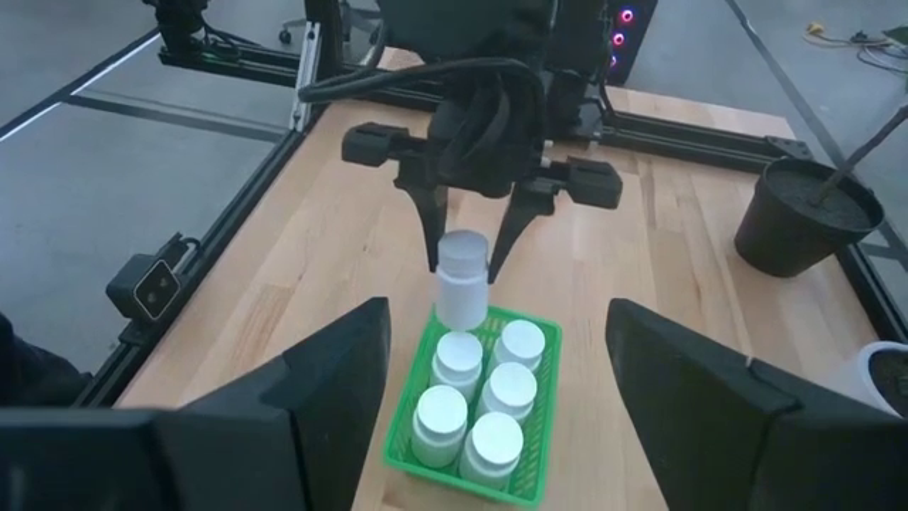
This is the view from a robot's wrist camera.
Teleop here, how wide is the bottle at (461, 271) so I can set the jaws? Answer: Close to 0.035 metres.
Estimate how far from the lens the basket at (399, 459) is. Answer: The basket at (399, 459) sits about 0.332 metres away.
